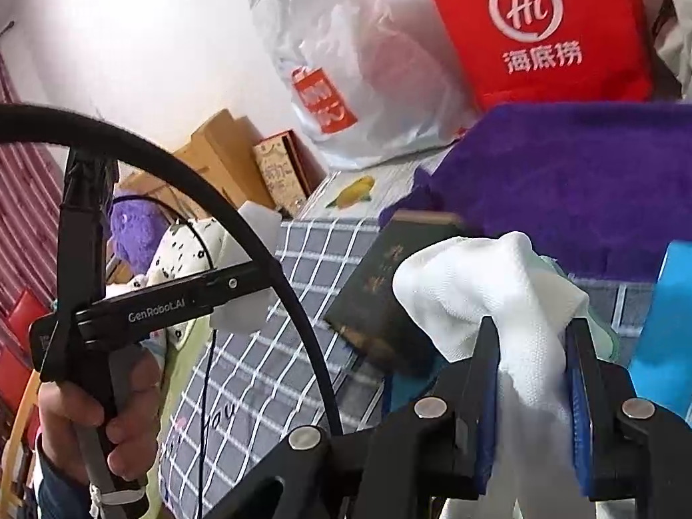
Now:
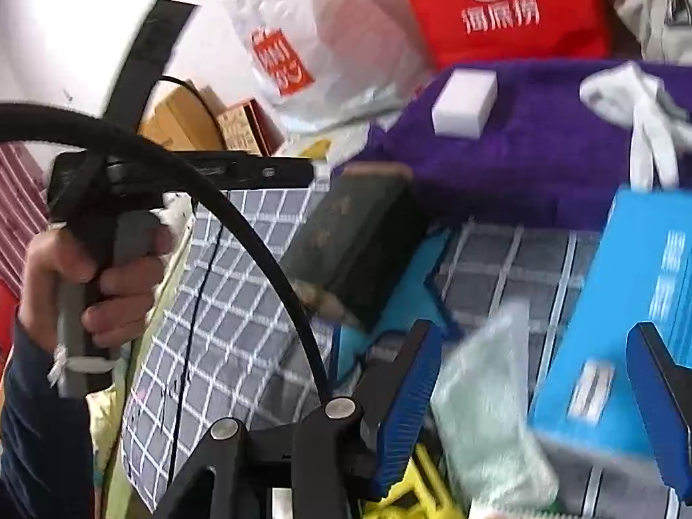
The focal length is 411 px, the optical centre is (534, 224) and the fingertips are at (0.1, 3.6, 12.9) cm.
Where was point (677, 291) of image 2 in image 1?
out of view
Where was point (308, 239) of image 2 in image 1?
[359, 286]
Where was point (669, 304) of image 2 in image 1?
out of view
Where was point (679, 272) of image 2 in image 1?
out of view
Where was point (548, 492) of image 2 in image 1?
out of view
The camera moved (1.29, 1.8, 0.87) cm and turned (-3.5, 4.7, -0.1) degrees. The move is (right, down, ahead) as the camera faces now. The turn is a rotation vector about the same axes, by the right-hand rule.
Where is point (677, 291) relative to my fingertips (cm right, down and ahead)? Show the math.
Match in image 1: out of view, so can't triangulate
Depth ≈ 18.7 cm
Right of the camera ≈ 6.8 cm
Down from the camera ≈ 3.2 cm
Offset = (right, down, depth) - fingertips = (6.8, 3.2, 18.7) - (0.1, 3.6, 12.9) = (6.7, -0.4, 5.8) cm
If I closed now, would that point be between the fingertips? no
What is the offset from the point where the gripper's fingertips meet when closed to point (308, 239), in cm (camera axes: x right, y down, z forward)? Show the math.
Match in image 1: (359, 286)
Lens distortion: too large to triangulate
Depth ≈ 27.5 cm
Right of the camera ≈ -17.0 cm
Down from the camera ≈ 1.1 cm
Offset = (right, down, depth) - fingertips = (-17.0, 1.1, 27.5) - (0.1, 3.6, 12.9) = (-17.1, -2.5, 14.6) cm
If I closed now, would that point be between the fingertips? no
